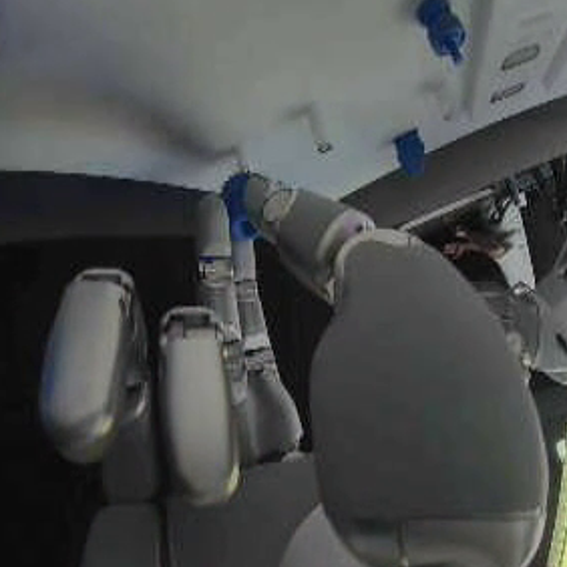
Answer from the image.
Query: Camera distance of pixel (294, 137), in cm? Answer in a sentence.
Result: Measured from the camera, pixel (294, 137) is 14.7 cm away.
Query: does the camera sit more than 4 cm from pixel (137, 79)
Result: yes
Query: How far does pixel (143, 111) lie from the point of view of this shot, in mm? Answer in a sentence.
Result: Measured from the camera, pixel (143, 111) is 90 mm away.
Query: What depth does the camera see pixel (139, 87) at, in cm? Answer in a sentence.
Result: Along the camera's viewing axis, pixel (139, 87) is 7.9 cm out.
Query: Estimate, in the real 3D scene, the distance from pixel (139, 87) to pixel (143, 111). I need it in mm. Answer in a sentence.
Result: Taking depth into account, pixel (139, 87) and pixel (143, 111) are 12 mm apart.
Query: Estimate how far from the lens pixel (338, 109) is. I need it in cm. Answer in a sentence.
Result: Pixel (338, 109) is at a depth of 13.2 cm.
